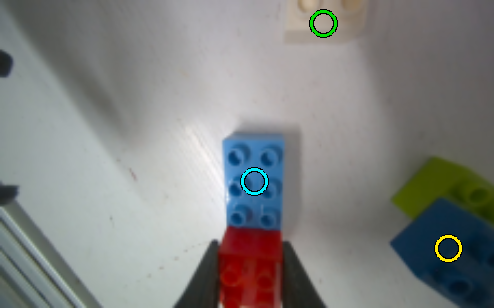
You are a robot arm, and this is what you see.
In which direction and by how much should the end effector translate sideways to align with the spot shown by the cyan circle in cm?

0.3 centimetres right, approximately.

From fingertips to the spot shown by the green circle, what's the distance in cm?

Approximately 10.9 centimetres.

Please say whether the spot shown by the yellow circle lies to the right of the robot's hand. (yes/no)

yes

